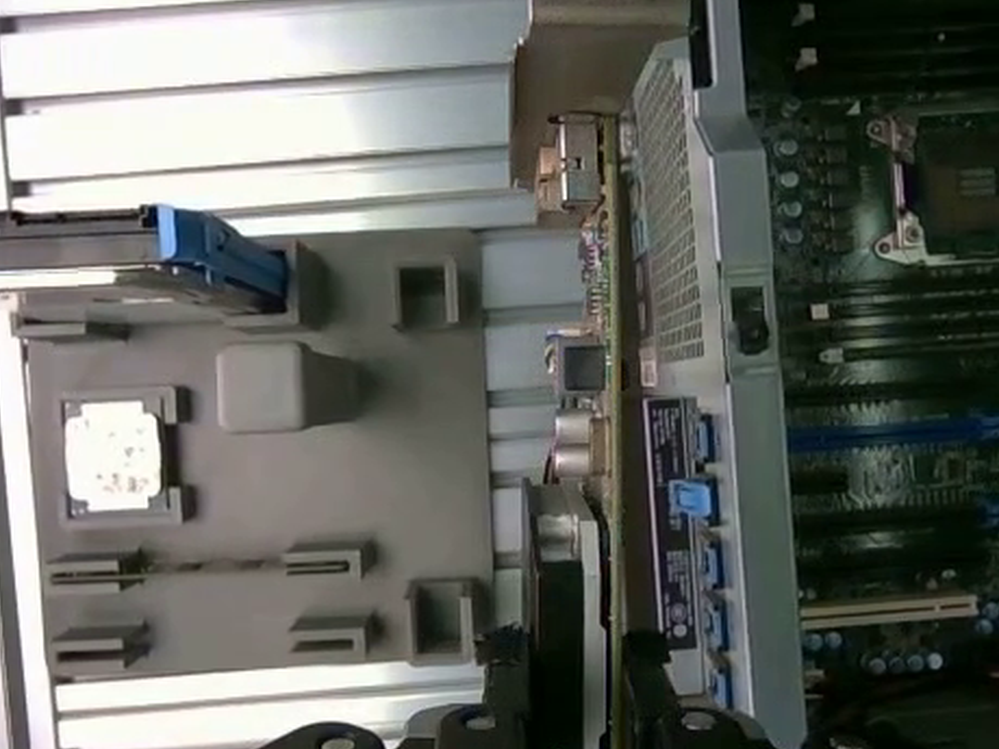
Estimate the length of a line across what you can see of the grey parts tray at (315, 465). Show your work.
True span: about 21.8 cm
Opposite edges: (36, 464), (487, 444)
Apparent span = sqrt((487 - 36)^2 + (464 - 444)^2) = 451 px
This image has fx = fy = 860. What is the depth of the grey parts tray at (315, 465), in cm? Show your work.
Distance from the camera = focal length * true span / apparent span = 860 * 21.8 / 451 = 41.6 cm
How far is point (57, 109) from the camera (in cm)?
41.6
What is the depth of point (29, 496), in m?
0.414
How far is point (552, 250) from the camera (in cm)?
41.6
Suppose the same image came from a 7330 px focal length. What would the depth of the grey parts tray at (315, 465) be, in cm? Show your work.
Distance from the camera = focal length * true span / apparent span = 7330 * 21.8 / 451 = 354.3 cm
